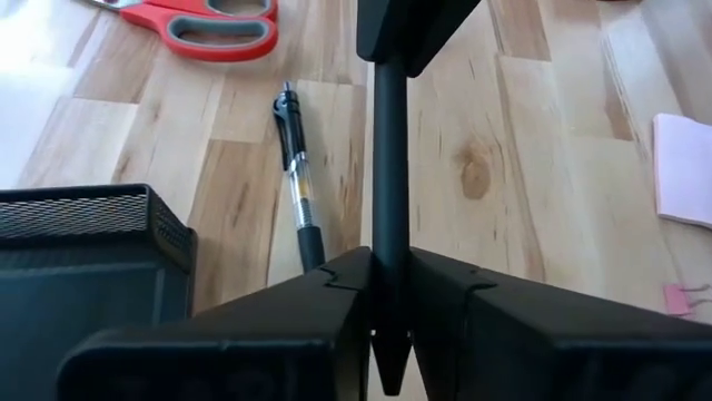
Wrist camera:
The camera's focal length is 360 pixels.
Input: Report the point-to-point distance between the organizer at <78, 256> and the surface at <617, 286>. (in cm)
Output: 28.1 centimetres
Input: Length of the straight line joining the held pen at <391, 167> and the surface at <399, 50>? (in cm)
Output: 4.0 centimetres
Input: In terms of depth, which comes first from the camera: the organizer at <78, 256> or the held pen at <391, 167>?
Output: the held pen
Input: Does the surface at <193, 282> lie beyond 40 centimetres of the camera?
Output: no
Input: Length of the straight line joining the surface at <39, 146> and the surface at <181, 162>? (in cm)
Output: 7.7 centimetres
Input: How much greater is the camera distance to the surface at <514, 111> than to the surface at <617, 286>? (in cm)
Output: 4.2 centimetres
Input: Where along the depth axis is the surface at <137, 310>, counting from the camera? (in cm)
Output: 16.5 centimetres
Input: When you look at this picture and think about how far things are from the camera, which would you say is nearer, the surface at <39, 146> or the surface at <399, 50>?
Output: the surface at <399, 50>
